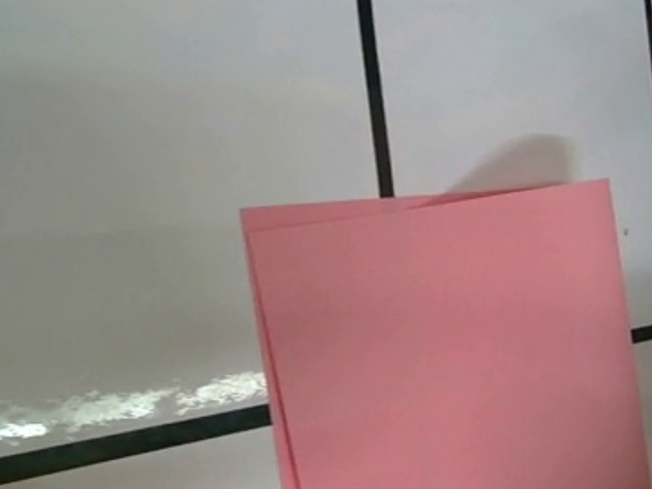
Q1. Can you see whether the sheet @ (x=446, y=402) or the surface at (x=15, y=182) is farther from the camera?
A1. sheet @ (x=446, y=402)

